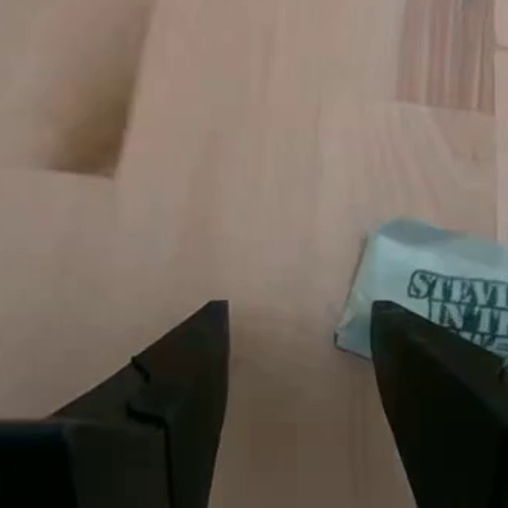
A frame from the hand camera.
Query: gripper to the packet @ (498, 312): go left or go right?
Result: right
